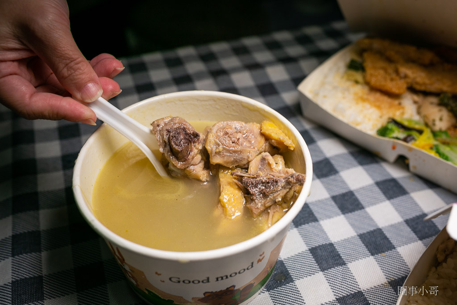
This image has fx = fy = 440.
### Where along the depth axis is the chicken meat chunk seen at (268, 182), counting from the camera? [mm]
Approx. 251 millimetres

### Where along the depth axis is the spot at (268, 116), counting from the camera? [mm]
Approx. 288 millimetres

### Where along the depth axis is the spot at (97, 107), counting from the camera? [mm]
Approx. 263 millimetres

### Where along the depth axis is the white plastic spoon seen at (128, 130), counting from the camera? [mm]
Approx. 271 millimetres

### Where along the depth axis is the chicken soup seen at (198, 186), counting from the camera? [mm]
Approx. 276 millimetres

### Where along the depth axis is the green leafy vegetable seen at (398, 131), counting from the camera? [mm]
Approx. 379 millimetres

